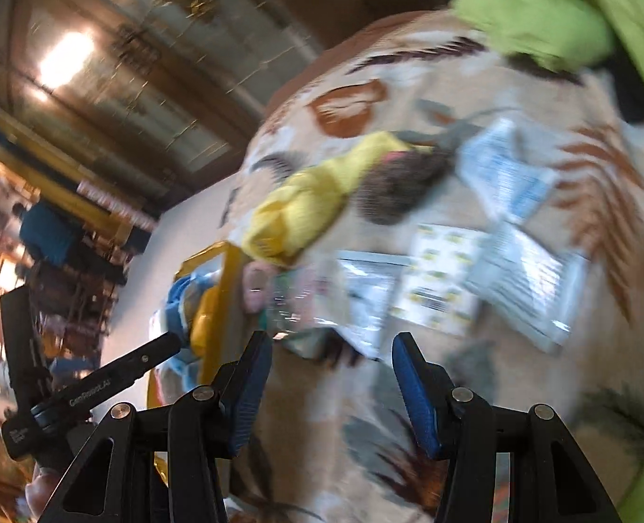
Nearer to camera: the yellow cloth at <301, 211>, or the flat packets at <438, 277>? The flat packets.
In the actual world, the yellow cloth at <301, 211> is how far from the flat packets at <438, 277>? Approx. 142 millimetres.
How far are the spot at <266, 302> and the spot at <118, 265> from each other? Approx. 3121 millimetres.
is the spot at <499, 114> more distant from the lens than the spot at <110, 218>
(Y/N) N.
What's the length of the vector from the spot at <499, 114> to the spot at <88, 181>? Approx. 2798 millimetres.
